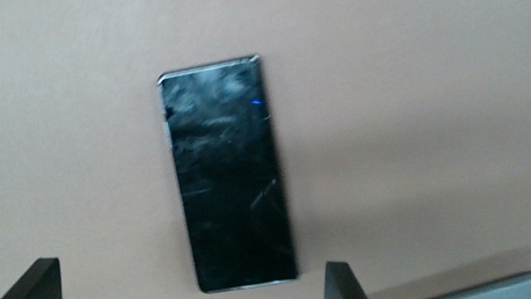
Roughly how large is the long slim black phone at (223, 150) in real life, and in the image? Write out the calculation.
Real size ≈ 15.6 cm
Endpoints: (207, 65), (249, 286)
Size in pixels = √((249 − 207)² + (286 − 65)²) = 225 px
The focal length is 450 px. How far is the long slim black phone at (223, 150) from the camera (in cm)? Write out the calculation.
Distance from the camera = focal length × real size / size in pixels = 450 × 15.6 / 225 = 31.2 cm
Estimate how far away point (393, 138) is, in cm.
30.6
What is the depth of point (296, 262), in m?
0.310
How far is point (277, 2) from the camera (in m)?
0.306
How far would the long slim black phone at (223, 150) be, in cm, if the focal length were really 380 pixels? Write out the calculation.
Distance from the camera = focal length × real size / size in pixels = 380 × 15.6 / 225 = 26.3 cm
